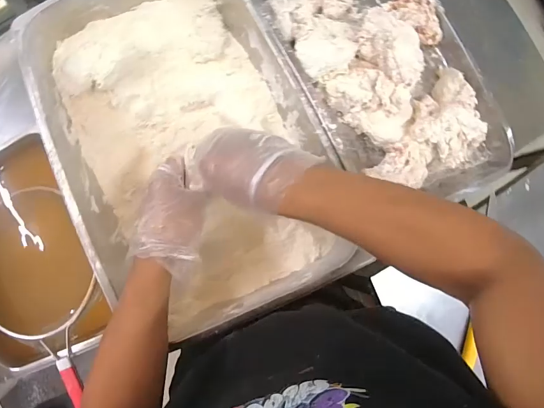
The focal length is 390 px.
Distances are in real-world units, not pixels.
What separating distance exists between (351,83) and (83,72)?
37.7 centimetres

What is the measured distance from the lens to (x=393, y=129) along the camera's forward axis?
492 mm

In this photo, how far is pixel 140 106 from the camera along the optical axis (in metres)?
0.551

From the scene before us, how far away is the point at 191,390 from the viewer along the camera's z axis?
1.152ft

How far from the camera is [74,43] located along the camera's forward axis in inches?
20.38

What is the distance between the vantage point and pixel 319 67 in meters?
0.469

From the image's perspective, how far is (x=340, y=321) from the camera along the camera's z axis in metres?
0.373

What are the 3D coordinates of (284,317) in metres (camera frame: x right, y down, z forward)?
(0.015, 0.118, 0.395)

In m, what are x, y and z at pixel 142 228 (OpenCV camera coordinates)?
(-0.143, 0.027, 0.414)

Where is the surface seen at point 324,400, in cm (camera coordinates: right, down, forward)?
(3.7, 12.9, 23.4)

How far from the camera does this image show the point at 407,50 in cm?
47.0

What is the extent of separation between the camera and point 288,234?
535 millimetres

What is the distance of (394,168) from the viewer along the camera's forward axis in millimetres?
450
